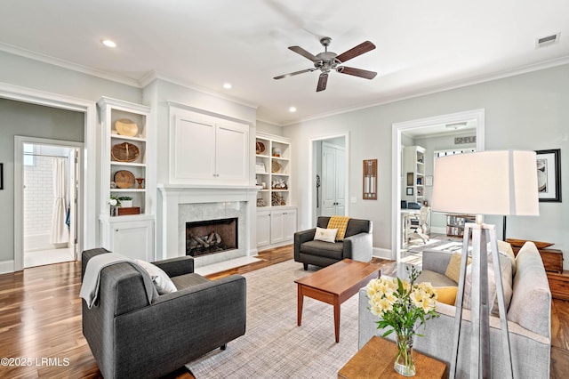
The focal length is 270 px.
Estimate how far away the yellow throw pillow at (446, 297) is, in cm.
162.5
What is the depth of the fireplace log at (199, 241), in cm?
473.8
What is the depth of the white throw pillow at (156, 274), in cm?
194.7
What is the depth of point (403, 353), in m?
1.254
